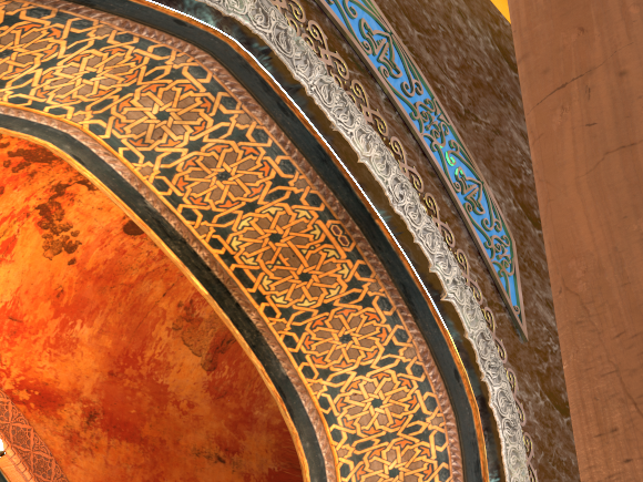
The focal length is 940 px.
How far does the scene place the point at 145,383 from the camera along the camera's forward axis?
749cm

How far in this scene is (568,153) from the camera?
3.30 feet

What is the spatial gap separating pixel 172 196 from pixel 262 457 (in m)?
3.89

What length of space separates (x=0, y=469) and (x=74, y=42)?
3.44 meters

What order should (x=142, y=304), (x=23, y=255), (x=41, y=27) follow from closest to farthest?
(x=41, y=27) < (x=23, y=255) < (x=142, y=304)

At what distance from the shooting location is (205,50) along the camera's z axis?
425 cm

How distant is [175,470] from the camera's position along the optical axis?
7.46 metres

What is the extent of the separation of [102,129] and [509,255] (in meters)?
2.36

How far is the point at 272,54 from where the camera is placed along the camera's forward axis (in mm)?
4383

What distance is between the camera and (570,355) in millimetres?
905

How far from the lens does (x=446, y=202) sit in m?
5.27

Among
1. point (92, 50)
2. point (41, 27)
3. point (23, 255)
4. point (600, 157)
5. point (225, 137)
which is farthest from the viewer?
point (23, 255)

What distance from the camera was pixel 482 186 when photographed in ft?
18.7

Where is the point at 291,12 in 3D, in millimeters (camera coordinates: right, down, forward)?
(-137, -1049, 4654)

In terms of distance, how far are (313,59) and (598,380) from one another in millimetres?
3695

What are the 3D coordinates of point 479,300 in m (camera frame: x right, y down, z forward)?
(0.86, 0.32, 5.17)

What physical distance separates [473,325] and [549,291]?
143 cm

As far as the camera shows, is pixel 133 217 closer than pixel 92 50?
No

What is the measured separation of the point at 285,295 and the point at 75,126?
124cm

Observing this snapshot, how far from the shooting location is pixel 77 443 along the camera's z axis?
6904mm

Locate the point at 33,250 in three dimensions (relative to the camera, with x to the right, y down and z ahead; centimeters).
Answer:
(-180, 9, 674)

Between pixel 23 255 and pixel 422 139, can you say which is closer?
pixel 422 139

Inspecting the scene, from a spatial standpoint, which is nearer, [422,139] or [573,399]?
[573,399]
